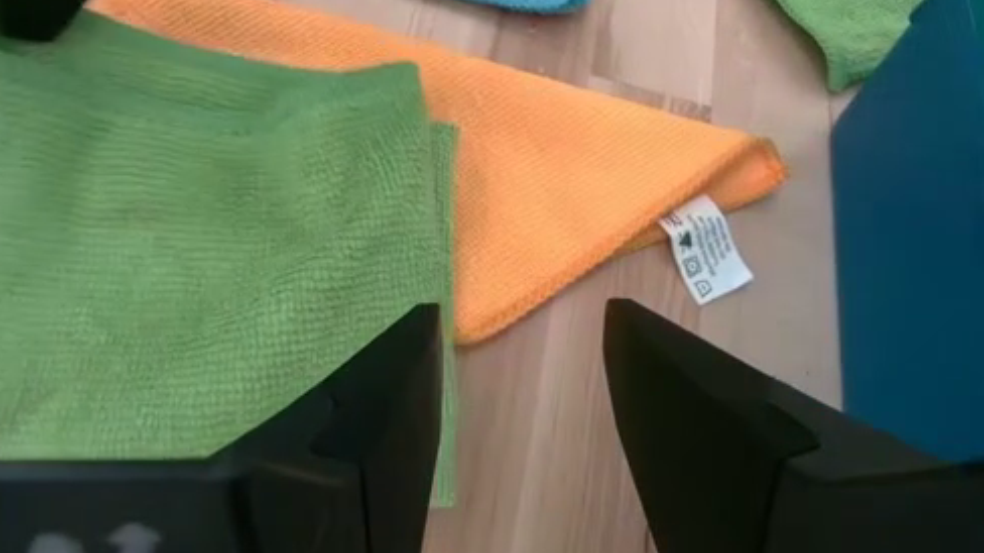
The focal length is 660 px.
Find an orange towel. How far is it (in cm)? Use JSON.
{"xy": [581, 162], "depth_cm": 19.8}
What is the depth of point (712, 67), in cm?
23.2
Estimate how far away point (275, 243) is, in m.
0.15
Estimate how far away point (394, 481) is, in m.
0.07
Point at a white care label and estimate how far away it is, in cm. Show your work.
Pixel: (710, 267)
Edges: (683, 206), (725, 293)
Size in the image = √((725 - 683)² + (293 - 206)²) = 97 px
Real size ≈ 2.9 cm
Depth = focal length × real size / size in the image = 660 × 2.9 / 97 = 19.7 cm
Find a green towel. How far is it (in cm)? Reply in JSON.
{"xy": [128, 227], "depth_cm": 14.8}
